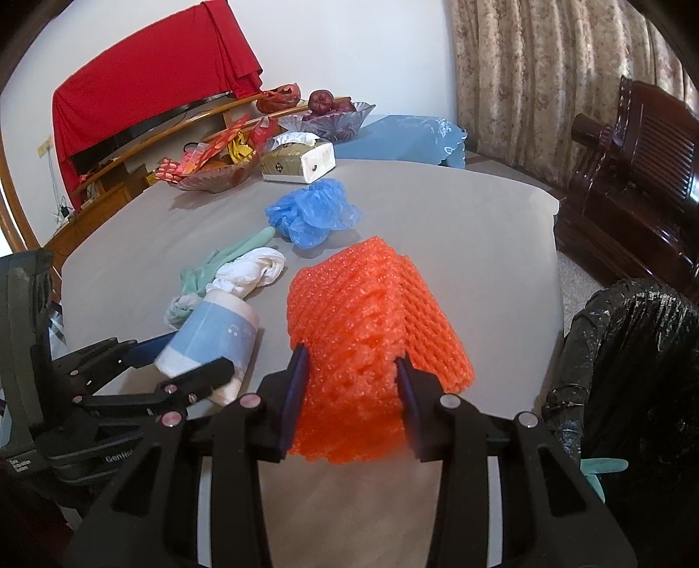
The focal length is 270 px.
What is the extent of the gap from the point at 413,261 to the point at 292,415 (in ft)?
0.66

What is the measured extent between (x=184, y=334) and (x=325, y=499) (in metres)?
0.14

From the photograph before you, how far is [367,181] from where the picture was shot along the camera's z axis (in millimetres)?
399

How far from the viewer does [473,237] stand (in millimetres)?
264

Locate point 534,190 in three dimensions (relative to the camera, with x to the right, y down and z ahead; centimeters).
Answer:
(29.4, -15.4, 33.6)

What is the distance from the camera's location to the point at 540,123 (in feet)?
4.08

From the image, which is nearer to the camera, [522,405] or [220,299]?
[522,405]

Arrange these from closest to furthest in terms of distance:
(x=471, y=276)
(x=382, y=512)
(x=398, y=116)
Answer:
(x=382, y=512) → (x=471, y=276) → (x=398, y=116)

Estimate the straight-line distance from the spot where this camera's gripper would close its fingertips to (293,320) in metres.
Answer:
0.04

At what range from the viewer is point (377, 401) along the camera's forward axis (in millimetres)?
92

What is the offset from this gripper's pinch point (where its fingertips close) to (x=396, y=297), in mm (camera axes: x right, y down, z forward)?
(21, -31, 2)

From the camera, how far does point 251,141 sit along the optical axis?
492mm

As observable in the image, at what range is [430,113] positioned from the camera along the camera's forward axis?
1.92 metres

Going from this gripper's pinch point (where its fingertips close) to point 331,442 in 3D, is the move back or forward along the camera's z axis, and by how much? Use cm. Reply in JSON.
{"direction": "back", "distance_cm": 3.2}

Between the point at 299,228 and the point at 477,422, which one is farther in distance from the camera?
the point at 299,228

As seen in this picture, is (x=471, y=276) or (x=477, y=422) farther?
(x=471, y=276)

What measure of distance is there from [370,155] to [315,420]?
0.53 m

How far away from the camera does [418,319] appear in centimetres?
14.6

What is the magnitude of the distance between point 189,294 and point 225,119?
1265 millimetres

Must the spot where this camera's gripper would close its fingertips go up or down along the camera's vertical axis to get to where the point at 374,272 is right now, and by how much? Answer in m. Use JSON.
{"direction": "up", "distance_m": 0.044}

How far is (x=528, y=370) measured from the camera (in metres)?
0.15

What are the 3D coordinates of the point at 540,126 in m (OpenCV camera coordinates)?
(1.316, -1.108, 1.261)

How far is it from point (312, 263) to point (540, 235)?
0.27 metres

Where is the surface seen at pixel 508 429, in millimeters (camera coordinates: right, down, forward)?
(51, 46, 66)

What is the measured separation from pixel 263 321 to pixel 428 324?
0.459ft

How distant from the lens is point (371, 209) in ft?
1.09

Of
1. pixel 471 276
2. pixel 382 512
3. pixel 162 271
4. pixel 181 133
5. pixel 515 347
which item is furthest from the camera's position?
pixel 181 133
